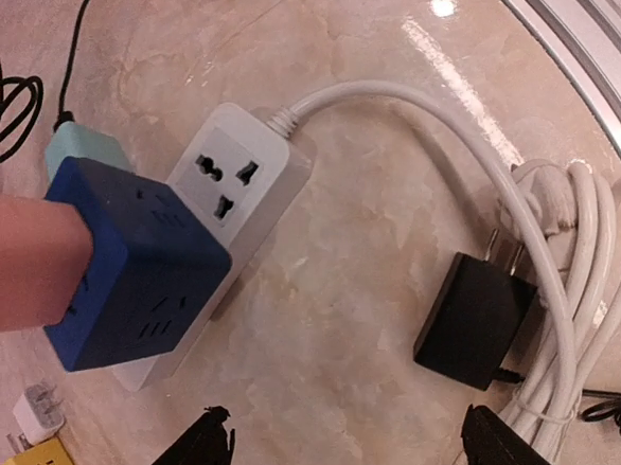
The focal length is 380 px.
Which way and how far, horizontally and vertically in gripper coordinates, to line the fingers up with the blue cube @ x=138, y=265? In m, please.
0.063 m left, 0.036 m up
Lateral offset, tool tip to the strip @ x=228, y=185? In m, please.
0.050 m left
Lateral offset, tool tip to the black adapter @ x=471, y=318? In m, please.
0.050 m right
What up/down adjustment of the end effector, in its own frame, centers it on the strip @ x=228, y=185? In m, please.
0.041 m up
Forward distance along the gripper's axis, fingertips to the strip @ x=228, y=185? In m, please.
0.091 m
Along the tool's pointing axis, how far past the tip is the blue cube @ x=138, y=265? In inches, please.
1.1 in
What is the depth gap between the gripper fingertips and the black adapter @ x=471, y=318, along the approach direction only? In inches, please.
1.9 in
